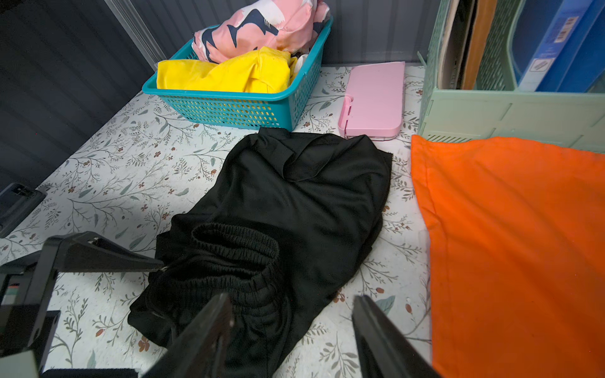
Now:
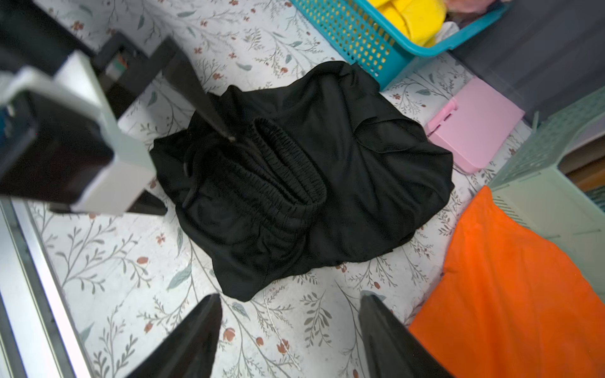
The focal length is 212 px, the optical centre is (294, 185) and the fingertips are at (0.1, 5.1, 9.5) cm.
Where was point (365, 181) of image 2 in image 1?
[315, 207]
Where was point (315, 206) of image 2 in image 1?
[270, 266]
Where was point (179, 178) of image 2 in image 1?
[161, 324]
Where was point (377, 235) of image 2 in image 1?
[344, 248]
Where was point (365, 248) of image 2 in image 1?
[341, 266]
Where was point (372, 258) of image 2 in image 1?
[359, 267]
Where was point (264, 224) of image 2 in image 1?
[244, 312]
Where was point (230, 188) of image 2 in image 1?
[201, 302]
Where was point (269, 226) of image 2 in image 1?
[248, 311]
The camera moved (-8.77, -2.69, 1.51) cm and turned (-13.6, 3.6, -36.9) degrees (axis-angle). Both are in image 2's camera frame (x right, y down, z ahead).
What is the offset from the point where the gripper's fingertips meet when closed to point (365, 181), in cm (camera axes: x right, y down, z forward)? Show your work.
Match in image 1: (315, 207)
Lens distortion: small
With the camera's turn undone = (315, 207) rotated by (13.6, -3.6, 36.9) degrees = (301, 164)
Shift in x = 301 - 365 = -64 px
Pixels from centre = 301 - 294 = 7 px
Depth = (focal length × move right - pixels from centre × move ahead) / shift = (212 × (-8.77) - 7 × 1.51) / (-64) = (-1859.24 - 10.57) / (-64) = -1869.81 / (-64) = 29.2 cm
Right of the camera = (x - centre x) × depth / focal length = (365 - 294) × 29.2 / 212 = 9.8 cm
Down from the camera = (y - centre y) × depth / focal length = (181 - 185) × 29.2 / 212 = -0.6 cm
From the fingertips = (right, down, depth) - fingertips = (9.8, -0.6, 29.2) - (0.1, 5.1, 9.5) = (9.7, -5.7, 19.7) cm
Would closing now pinch that exact spot? no
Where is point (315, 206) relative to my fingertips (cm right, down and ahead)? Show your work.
Match in image 1: (270, 266)
Lens distortion: small
With the camera's turn undone = (270, 266) rotated by (13.6, -3.6, 36.9) degrees = (231, 183)
Shift in x = 231 - 315 = -84 px
Pixels from centre = 231 - 294 = -63 px
Depth = (focal length × move right - pixels from centre × move ahead) / shift = (212 × (-8.77) - (-63) × 1.51) / (-84) = (-1859.24 - (-95.13)) / (-84) = -1764.11 / (-84) = 21.0 cm
Right of the camera ≈ 2.1 cm
Down from the camera ≈ 1.9 cm
From the fingertips = (right, down, depth) - fingertips = (2.1, 1.9, 21.0) - (0.1, 5.1, 9.5) = (2.0, -3.2, 11.5) cm
Would closing now pinch that exact spot? no
